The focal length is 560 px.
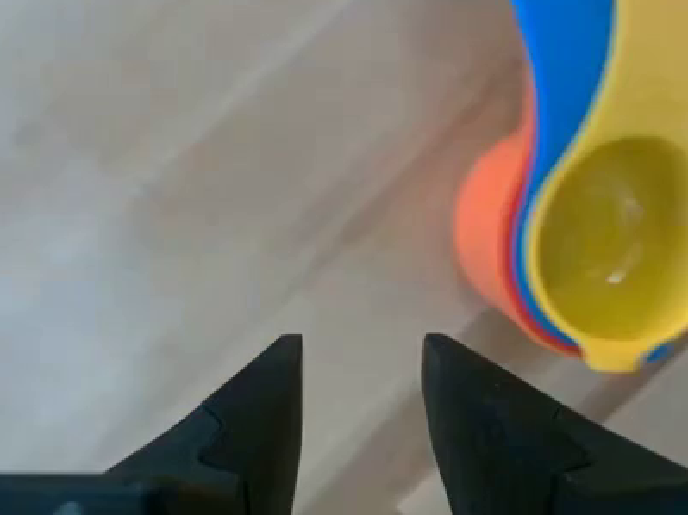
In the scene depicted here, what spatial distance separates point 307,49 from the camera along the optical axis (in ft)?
0.690

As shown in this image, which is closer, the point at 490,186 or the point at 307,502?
the point at 490,186

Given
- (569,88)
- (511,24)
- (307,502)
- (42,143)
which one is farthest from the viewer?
(307,502)

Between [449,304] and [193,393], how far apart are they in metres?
0.114

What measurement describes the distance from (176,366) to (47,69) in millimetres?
120

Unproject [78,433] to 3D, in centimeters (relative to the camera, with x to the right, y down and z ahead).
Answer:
(-10.8, 7.1, 22.0)

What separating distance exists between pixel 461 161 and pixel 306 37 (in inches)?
3.11

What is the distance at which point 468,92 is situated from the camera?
227 mm

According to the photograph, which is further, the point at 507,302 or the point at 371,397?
the point at 371,397

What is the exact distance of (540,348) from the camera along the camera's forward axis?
0.844ft

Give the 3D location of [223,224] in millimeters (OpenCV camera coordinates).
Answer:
(-47, -13, 216)

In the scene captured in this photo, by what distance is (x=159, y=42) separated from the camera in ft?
0.652

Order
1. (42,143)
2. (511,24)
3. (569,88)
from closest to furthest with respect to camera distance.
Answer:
(569,88) → (42,143) → (511,24)

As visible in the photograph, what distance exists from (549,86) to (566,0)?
0.027 m

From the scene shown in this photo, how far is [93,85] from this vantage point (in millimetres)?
197

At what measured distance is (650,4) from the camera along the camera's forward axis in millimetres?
175

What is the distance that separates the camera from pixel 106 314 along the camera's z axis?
213mm

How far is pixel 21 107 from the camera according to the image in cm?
19.3

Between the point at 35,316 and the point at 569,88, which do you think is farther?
the point at 35,316

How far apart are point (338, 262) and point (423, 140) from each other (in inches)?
2.35

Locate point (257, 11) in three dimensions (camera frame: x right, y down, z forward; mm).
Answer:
(-32, -90, 204)

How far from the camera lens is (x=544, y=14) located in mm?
172

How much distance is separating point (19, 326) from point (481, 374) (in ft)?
0.620
